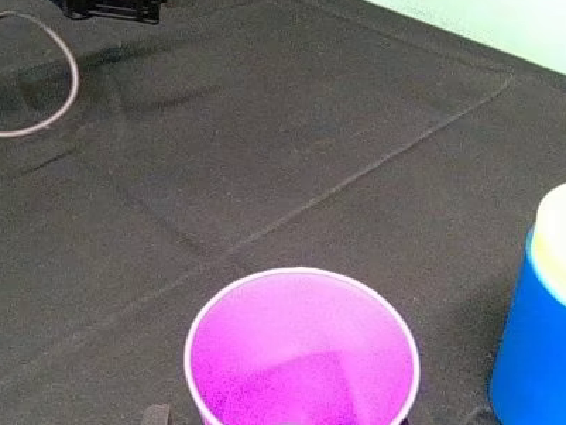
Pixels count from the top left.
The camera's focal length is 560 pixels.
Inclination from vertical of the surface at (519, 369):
7°
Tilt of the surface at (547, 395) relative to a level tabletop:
84°
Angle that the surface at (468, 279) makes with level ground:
0°
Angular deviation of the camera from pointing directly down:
50°
